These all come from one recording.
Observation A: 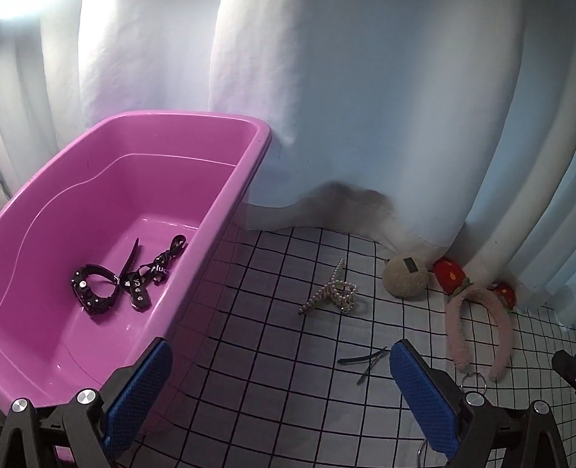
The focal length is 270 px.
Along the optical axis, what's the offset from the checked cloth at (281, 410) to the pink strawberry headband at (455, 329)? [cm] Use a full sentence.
In this image, the pink strawberry headband at (455, 329) is behind the checked cloth at (281, 410) by roughly 6.9 centimetres.
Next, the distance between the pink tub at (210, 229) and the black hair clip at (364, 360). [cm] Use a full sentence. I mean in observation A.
The pink tub at (210, 229) and the black hair clip at (364, 360) are 26.1 centimetres apart.
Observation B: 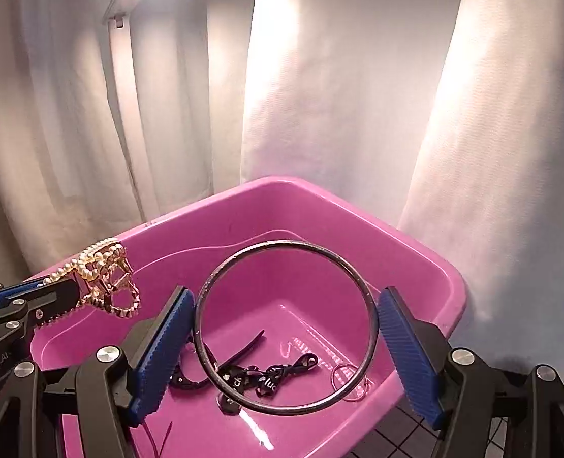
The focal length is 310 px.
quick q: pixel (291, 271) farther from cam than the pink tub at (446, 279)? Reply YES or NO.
YES.
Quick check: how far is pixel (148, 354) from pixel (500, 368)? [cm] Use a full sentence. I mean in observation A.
Pixel (500, 368) lies at a distance from pixel (148, 354) of about 46.2 centimetres.
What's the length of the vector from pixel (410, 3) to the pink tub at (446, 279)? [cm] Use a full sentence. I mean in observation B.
Measured point to point, pixel (410, 3) and the pink tub at (446, 279) are 23.8 centimetres apart.
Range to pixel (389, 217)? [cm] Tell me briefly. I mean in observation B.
Along the camera's viewing axis, pixel (389, 217) is 33.6 centimetres out.
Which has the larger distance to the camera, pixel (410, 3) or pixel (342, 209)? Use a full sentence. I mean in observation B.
Measured from the camera, the farther of pixel (410, 3) and pixel (342, 209) is pixel (342, 209).
